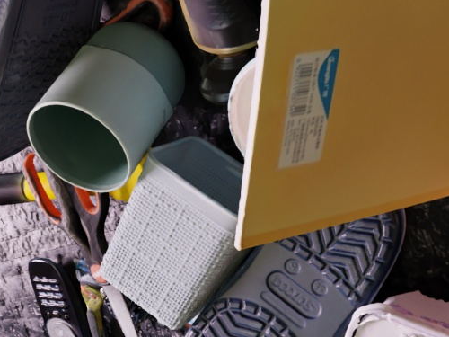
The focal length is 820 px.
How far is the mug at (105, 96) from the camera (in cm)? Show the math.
Opposite edges: (160, 33), (58, 177)
Physical span ≈ 13.0 cm
Apparent span = sqrt((160 - 58)^2 + (177 - 33)^2) = 176 px
Distance from the camera = focal length * physical span / apparent span = 820 * 13.0 / 176 = 60.6 cm
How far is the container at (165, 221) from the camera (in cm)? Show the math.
Opposite edges: (220, 149), (149, 314)
Physical span ≈ 13.4 cm
Apparent span = sqrt((220 - 149)^2 + (314 - 149)^2) = 180 px
Distance from the camera = focal length * physical span / apparent span = 820 * 13.4 / 180 = 61.0 cm
